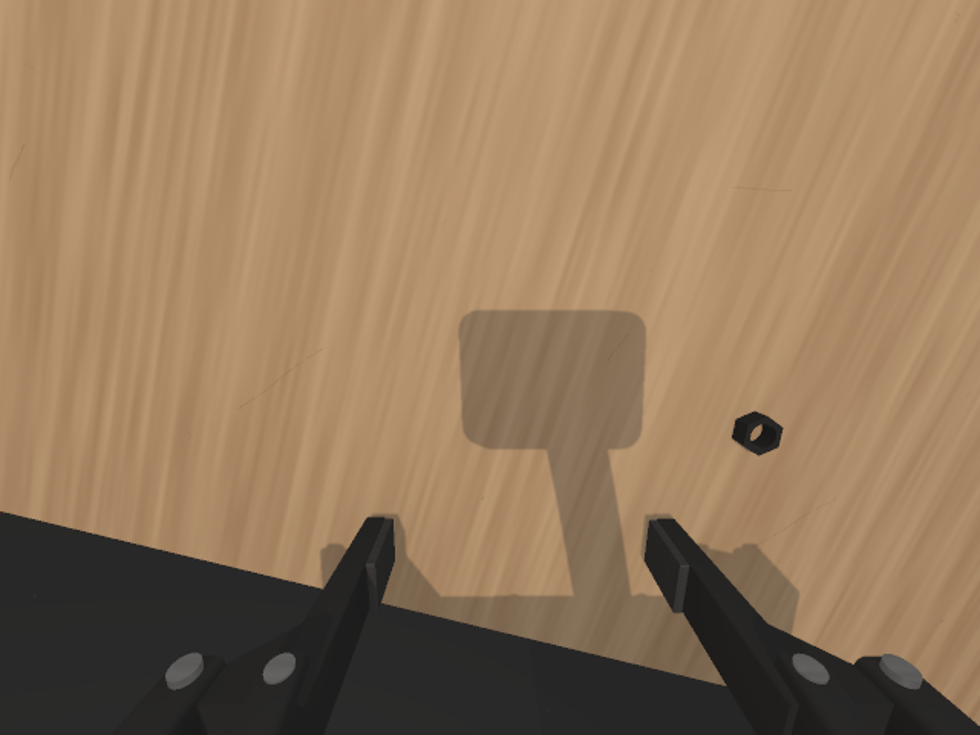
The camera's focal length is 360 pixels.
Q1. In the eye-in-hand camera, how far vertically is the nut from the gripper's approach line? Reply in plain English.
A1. According to the wrist camera, the nut sits relative to the claw's center line at 1.1 in up.

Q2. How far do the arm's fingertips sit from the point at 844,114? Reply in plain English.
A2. The gap between the jaw tips and the point at 844,114 is about 5.3 in.

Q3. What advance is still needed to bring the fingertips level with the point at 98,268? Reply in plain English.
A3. The remaining forward travel before the fingers are even with the point at 98,268 is 0.2 in.

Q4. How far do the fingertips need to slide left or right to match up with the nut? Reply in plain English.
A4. With respect to the gripper tips, the lateral displacement of the nut is 2.6 in right.

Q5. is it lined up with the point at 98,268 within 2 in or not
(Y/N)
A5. N

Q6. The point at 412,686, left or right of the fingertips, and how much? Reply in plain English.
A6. The side-to-side move that centers the gripper on the point at 412,686 is 1.9 in left.

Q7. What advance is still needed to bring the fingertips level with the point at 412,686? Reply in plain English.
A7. The gripper's remaining advance to be level with the point at 412,686 is 2.2 in.

